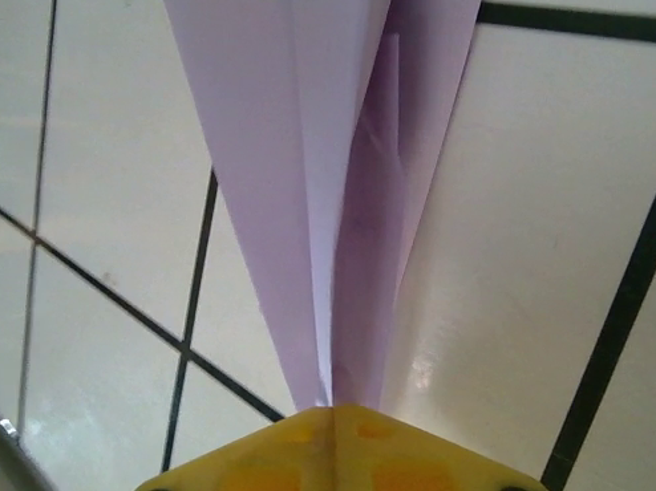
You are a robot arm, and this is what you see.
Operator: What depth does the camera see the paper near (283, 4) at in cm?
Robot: 12.1 centimetres
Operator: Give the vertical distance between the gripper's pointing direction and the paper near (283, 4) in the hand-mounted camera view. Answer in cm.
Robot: 6.8 centimetres up
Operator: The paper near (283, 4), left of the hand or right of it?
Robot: left
